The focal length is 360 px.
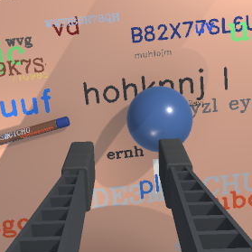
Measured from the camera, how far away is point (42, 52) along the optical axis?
319mm

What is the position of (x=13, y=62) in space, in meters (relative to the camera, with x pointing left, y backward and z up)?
(0.101, -0.321, 0.057)

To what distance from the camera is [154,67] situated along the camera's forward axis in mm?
326

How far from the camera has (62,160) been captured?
35.1 cm

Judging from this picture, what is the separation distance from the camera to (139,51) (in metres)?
0.321

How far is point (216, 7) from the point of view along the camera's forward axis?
0.311 metres

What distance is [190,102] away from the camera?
1.105 feet

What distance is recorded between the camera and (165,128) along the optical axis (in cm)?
28.4

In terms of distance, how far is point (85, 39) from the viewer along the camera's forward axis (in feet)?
1.039

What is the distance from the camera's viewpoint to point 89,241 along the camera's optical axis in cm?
37.8
